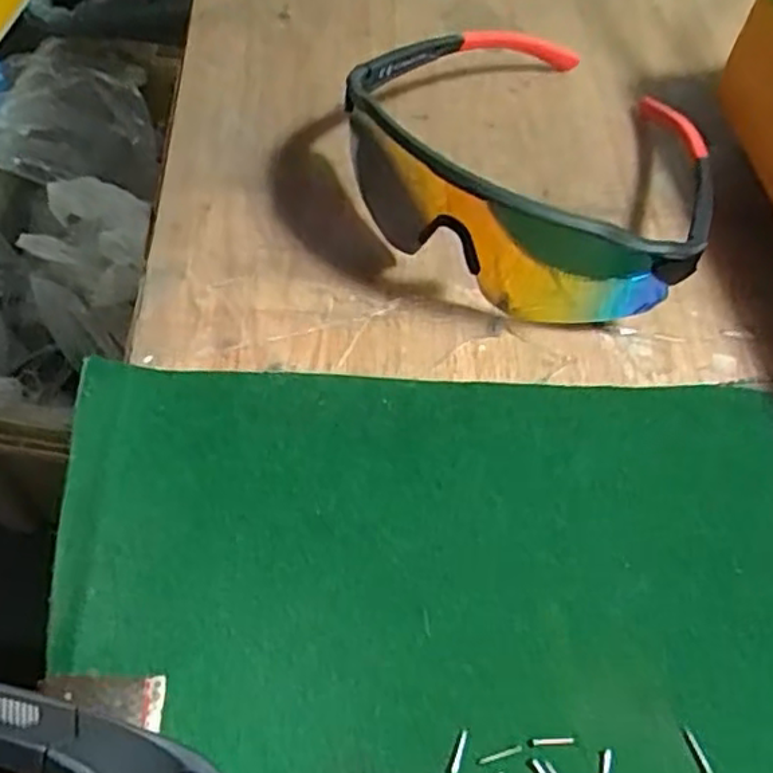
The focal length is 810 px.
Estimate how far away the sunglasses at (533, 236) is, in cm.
33.1
